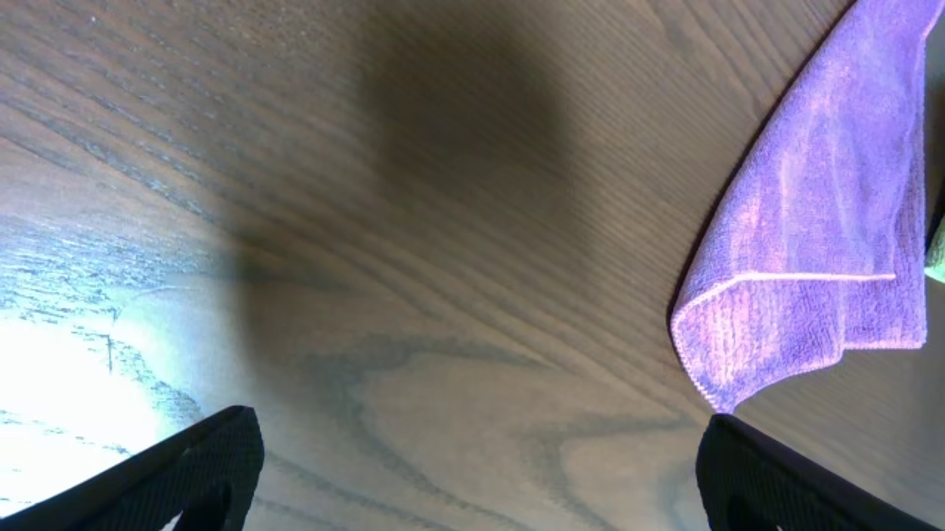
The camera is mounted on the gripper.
[request] distance from fingertips to the purple cloth located at (805, 286), in mm? Roughly is fine. Answer in a sentence.
[reply] The straight-line distance between the gripper tips and the purple cloth located at (805, 286) is 300 mm.
